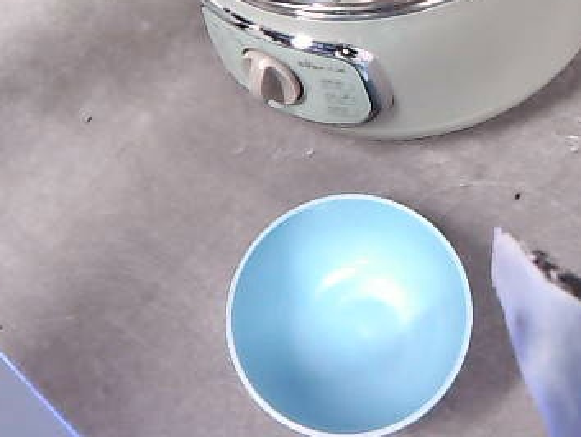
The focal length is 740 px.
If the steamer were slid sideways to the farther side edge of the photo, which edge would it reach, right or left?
left
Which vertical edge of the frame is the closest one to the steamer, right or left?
right
